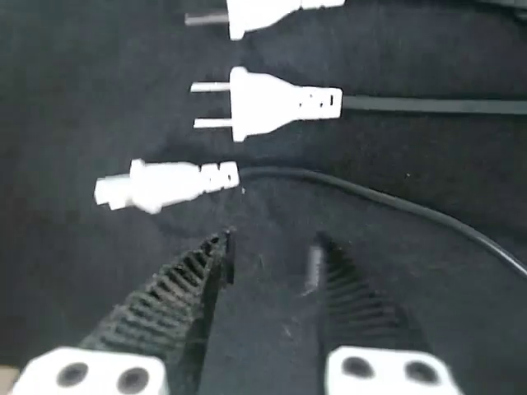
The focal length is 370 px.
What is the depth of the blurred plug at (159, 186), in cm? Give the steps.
True span ≈ 5.3 cm
Endpoints: (96, 185), (227, 188)
Apparent span = sqrt((227 - 96)^2 + (188 - 185)^2) = 131 px
Depth = focal length * true span / apparent span = 370 * 5.3 / 131 = 15.0 cm
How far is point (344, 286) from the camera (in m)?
0.104
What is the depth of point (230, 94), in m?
0.137
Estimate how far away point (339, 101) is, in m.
0.135
